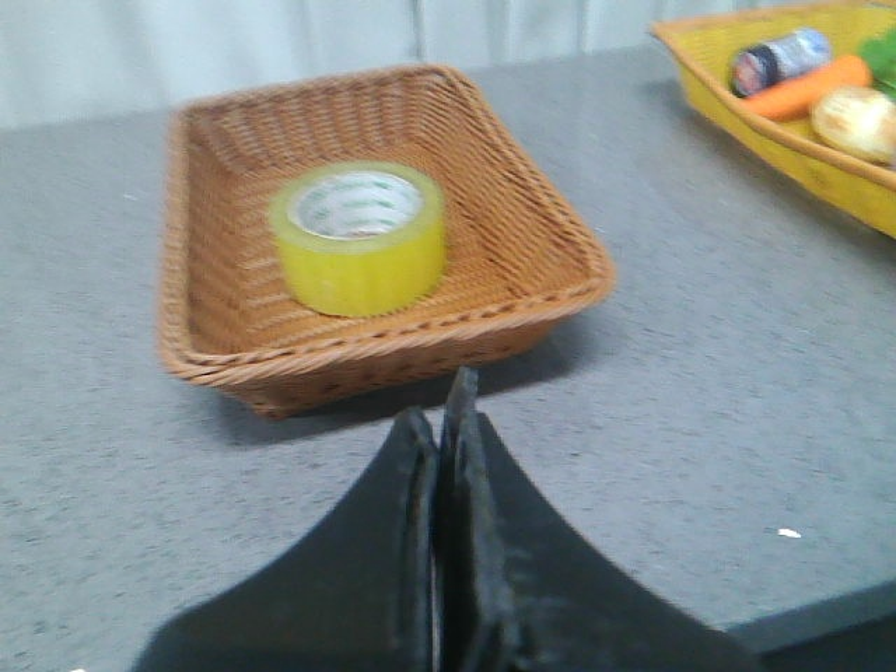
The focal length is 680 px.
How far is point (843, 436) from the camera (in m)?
0.360
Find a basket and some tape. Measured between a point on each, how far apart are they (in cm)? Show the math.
Basket: pixel (527, 265), depth ≈ 43.9 cm
Tape: pixel (359, 224), depth ≈ 49.5 cm
Gap in the image plane ≈ 11.9 cm
Depth gap = 49.5 − 43.9 = 5.6 cm
Total distance = √(gap in the image plane² + depth gap²) = √(11.9² + 5.6²) = 13.2 cm
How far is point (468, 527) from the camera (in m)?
0.086
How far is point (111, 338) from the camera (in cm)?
44.7
